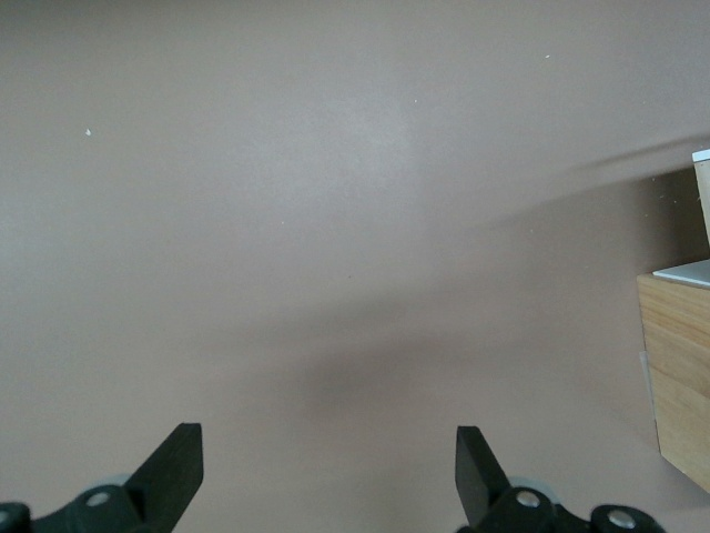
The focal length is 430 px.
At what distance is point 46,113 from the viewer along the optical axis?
1.730ft

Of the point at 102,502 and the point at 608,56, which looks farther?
the point at 608,56

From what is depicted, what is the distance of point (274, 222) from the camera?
54.4 cm

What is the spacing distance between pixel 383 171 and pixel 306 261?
0.487ft

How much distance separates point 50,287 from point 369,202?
1.414 ft

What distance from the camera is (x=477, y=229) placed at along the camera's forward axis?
0.544m

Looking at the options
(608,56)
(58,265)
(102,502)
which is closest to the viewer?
(102,502)

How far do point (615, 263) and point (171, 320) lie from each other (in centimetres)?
58.1

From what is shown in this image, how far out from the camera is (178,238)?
548mm

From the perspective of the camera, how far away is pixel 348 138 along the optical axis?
52.9 centimetres

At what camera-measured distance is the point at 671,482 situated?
1.929 ft

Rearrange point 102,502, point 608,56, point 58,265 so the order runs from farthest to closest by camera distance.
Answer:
point 58,265 > point 608,56 > point 102,502

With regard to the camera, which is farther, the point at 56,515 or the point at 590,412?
the point at 590,412

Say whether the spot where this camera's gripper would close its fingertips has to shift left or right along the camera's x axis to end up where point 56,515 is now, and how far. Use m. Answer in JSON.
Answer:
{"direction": "left", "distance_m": 0.065}

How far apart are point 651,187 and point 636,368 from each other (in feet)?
0.777

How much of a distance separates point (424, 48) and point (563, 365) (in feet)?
1.449

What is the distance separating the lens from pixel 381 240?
547 mm

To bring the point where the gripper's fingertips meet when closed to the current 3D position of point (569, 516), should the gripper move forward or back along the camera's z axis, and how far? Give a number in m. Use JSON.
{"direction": "back", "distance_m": 0.059}

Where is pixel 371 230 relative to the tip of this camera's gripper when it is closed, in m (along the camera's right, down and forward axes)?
(0.026, -0.114, 0.381)

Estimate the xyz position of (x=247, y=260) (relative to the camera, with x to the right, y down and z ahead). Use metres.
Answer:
(-0.142, -0.014, 0.551)

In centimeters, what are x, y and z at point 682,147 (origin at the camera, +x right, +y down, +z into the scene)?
(40.2, -15.4, 52.8)

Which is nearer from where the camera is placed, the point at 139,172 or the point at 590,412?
the point at 139,172

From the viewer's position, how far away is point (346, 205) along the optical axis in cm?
54.1

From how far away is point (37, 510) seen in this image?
0.599m

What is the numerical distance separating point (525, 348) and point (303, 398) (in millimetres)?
302

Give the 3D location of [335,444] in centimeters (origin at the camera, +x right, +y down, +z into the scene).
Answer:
(-3.1, 23.6, 58.5)

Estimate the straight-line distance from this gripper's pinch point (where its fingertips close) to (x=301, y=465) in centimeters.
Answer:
47.7
